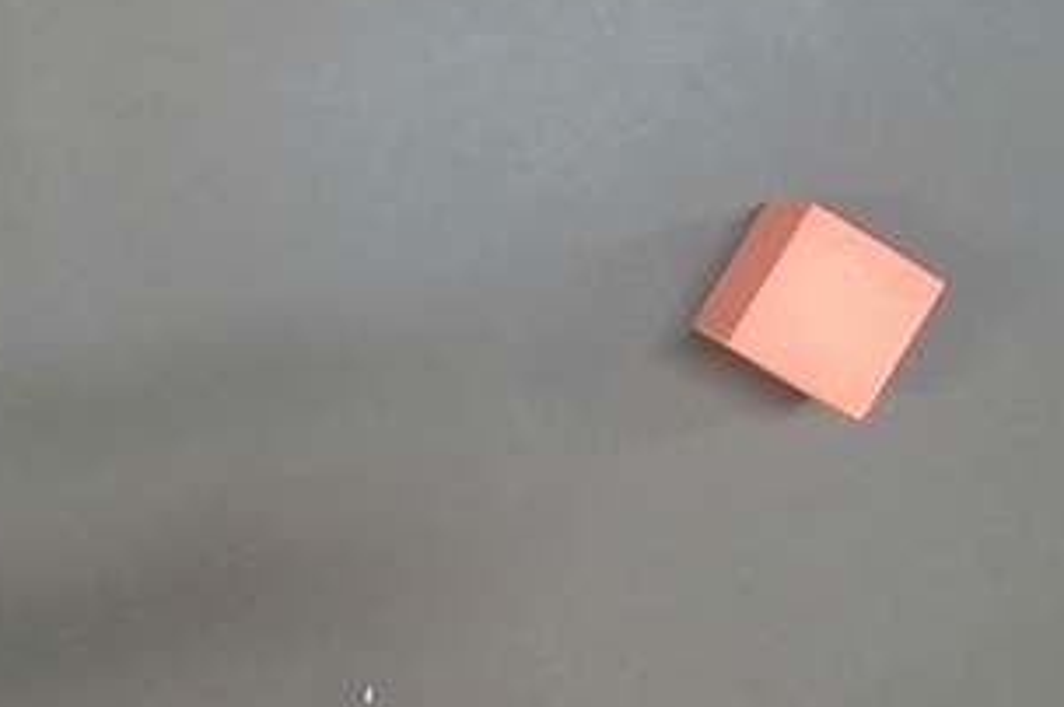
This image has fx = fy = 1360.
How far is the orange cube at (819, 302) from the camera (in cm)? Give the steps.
True size ≈ 6.2 cm
Endpoints: (775, 375), (863, 231)
Size in the image = sqrt((863 - 775)^2 + (375 - 231)^2) = 169 px
Depth = focal length * true size / size in the image = 1360 * 6.2 / 169 = 49.9 cm
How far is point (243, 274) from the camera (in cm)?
56.7
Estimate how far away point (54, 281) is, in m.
0.569
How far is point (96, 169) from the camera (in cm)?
56.5
